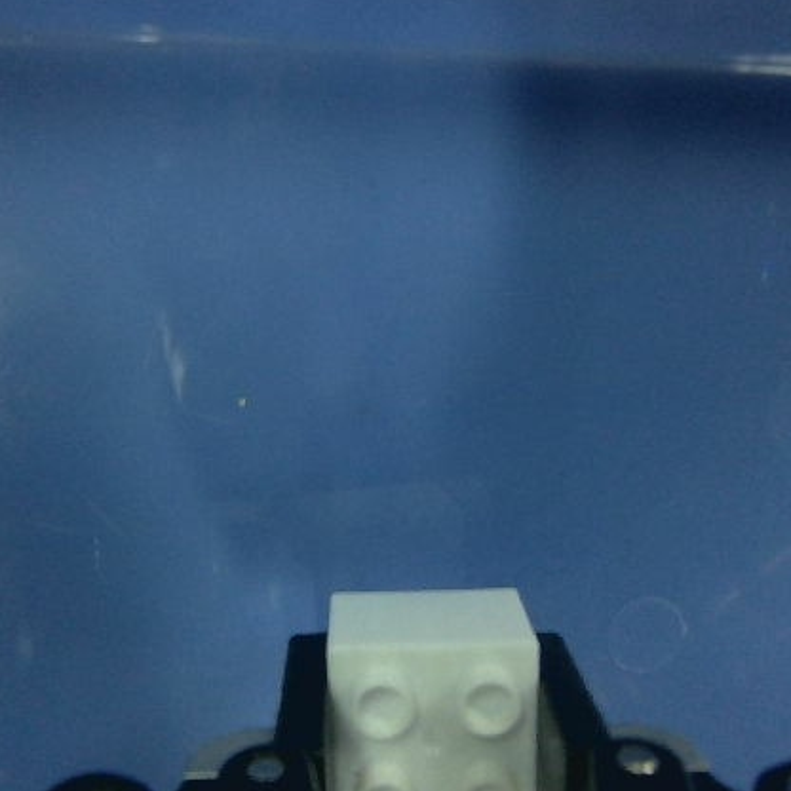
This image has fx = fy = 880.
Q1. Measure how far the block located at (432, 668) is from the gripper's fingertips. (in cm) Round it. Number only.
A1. 3

